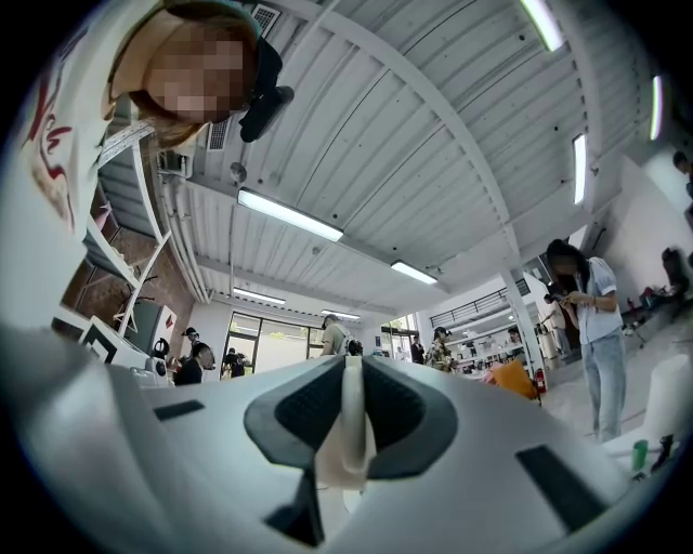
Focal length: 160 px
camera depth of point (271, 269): 3.24 meters.
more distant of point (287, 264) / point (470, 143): Point (287, 264).
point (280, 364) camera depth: 4.74 meters.
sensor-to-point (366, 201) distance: 1.95 meters.
